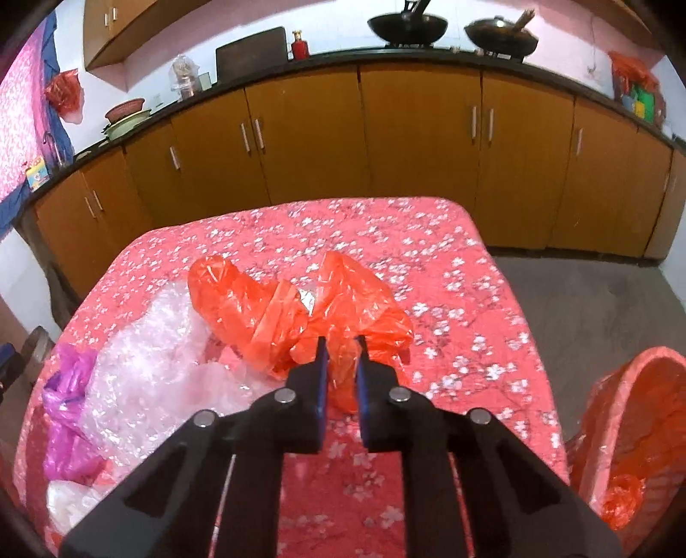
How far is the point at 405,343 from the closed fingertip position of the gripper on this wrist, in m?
0.032

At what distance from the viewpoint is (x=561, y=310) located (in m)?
0.716

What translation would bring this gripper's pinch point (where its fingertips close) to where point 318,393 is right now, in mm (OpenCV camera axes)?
(-9, 0, -48)

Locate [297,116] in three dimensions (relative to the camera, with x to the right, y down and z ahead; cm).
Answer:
(-14.2, -52.9, 72.6)

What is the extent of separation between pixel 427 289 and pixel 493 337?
66mm

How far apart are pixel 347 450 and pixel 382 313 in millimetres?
77

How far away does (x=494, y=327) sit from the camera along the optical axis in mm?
165

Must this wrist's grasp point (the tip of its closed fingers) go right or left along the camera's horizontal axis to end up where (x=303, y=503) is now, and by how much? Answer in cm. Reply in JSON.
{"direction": "left", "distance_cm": 2.1}

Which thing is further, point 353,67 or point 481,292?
point 353,67

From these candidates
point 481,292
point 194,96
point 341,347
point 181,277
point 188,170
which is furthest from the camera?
point 188,170

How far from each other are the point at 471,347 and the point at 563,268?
44.81 inches

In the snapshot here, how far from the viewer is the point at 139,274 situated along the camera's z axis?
284 millimetres

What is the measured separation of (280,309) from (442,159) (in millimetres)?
820

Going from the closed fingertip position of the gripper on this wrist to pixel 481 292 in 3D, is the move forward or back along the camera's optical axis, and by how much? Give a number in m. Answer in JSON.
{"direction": "forward", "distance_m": 0.062}

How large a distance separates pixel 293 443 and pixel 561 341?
3.127ft

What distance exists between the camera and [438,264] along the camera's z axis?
0.731 ft

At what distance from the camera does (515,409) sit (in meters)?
0.119

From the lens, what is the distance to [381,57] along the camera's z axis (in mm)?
554

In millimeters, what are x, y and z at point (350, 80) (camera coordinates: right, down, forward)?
(25, -604, 625)

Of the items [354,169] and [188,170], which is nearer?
[354,169]

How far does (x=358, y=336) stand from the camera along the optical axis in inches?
4.69

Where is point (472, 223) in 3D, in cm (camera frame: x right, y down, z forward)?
(15.4, -6.8, 28.0)

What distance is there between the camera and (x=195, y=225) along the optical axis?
0.351 m

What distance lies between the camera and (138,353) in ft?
0.431

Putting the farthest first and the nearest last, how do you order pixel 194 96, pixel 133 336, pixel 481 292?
pixel 194 96 → pixel 481 292 → pixel 133 336

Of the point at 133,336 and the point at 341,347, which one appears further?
the point at 133,336

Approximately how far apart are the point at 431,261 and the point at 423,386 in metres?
0.119
